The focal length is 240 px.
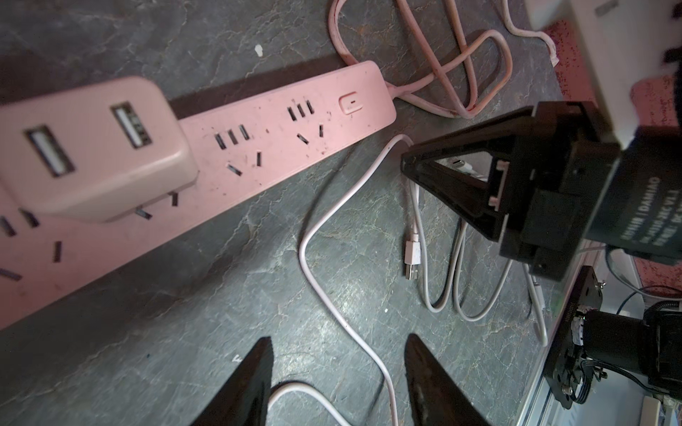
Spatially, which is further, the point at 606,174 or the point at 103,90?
the point at 606,174

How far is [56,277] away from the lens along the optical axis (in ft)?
0.290

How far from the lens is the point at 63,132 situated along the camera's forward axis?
5.9 centimetres

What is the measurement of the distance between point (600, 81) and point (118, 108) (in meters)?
0.177

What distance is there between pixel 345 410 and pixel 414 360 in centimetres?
12.7

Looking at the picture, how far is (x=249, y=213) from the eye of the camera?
0.150 meters

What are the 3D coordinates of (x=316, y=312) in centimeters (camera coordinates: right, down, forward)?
(-1.8, 6.5, 16.8)

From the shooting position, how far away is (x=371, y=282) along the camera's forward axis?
19.2 centimetres

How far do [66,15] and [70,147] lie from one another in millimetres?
111

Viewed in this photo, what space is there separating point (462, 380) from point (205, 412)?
258 millimetres

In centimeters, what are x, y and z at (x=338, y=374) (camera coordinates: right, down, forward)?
(-0.2, 10.9, 17.4)

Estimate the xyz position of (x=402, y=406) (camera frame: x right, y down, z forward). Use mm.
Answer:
(51, 150, 201)

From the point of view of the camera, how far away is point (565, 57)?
43.6 cm

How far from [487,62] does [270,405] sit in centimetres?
38.8

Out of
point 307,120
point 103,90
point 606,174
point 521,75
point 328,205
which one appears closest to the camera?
point 103,90

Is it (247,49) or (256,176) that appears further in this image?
(247,49)

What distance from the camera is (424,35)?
0.241m

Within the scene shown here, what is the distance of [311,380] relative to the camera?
16.4 cm

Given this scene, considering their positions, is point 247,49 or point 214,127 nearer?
point 214,127

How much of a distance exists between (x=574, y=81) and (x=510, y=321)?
0.444 m

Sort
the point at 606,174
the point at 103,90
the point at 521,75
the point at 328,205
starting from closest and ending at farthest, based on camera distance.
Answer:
the point at 103,90, the point at 606,174, the point at 328,205, the point at 521,75

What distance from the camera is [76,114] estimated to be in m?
0.061

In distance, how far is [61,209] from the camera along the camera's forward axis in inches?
2.39
